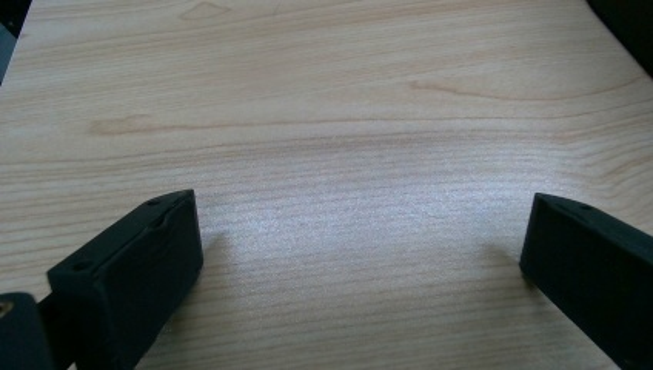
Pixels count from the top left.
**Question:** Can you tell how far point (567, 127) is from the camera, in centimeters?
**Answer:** The depth is 12.0 centimeters.

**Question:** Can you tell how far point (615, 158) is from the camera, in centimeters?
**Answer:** The depth is 11.4 centimeters.

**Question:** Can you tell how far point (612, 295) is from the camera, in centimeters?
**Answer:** The depth is 6.3 centimeters.

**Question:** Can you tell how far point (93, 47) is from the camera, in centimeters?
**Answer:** The depth is 14.0 centimeters.

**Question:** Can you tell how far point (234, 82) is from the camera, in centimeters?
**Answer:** The depth is 13.0 centimeters.

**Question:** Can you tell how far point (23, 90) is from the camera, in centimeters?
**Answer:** The depth is 13.0 centimeters.

